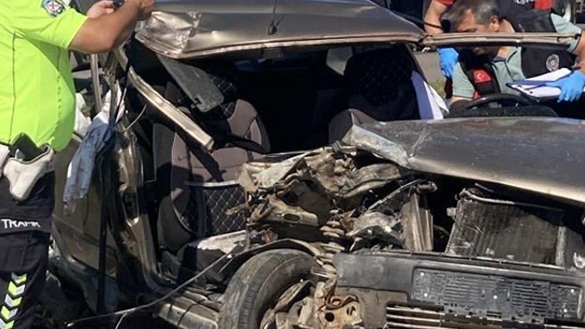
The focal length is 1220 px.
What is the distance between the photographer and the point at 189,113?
192 inches

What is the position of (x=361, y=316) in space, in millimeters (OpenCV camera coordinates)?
(224, 493, 3971)

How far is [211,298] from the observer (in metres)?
4.68

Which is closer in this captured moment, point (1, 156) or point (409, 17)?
point (1, 156)

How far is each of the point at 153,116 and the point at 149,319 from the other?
1.06 meters

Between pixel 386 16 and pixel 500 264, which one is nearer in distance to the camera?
pixel 500 264

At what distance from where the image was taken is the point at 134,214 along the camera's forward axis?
15.4 ft

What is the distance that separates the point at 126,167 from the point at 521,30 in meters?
2.10

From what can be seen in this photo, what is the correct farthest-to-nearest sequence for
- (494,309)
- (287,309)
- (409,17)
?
(409,17)
(287,309)
(494,309)

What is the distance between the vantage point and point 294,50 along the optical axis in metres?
4.85

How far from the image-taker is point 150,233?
4.79 m

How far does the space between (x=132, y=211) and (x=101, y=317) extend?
477mm

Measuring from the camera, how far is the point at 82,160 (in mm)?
4574

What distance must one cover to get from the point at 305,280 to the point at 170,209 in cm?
76

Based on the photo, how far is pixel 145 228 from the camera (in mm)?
4739

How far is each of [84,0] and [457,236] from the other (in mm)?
1759

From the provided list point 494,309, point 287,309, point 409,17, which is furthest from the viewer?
point 409,17

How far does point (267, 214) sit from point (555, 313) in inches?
47.8

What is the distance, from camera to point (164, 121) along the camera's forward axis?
15.8 ft

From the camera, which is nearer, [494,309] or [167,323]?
[494,309]

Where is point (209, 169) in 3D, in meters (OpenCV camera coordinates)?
(-0.33, 0.02, 5.01)

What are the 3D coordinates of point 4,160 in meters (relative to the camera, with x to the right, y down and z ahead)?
(-0.97, -0.02, 4.21)

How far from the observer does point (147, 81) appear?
192 inches
